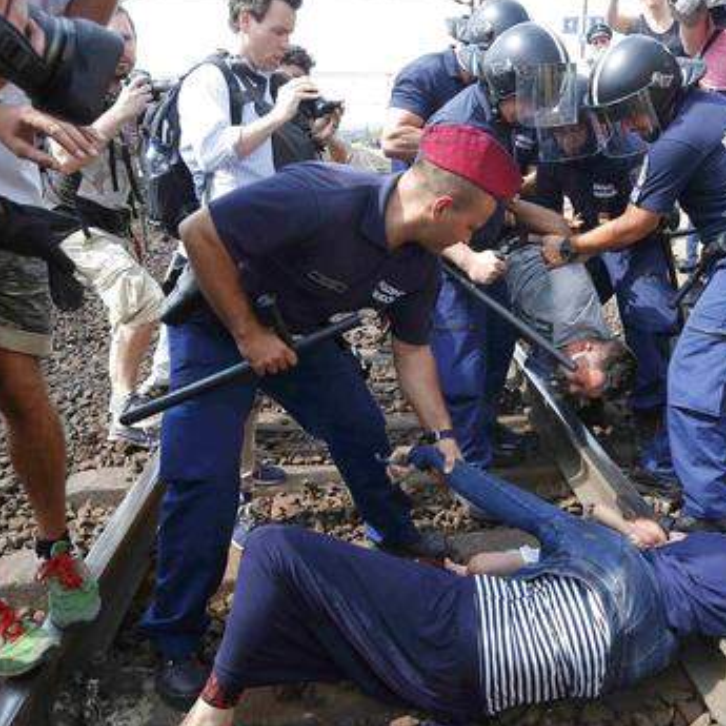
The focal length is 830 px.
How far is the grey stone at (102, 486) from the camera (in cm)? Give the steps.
Edge pixels: (67, 485), (133, 484)
True size ≈ 29.5 cm
Size in the image = √((133 - 67)² + (485 - 484)²) = 66 px
Distance = focal length × true size / size in the image = 830 × 29.5 / 66 = 371.0 cm
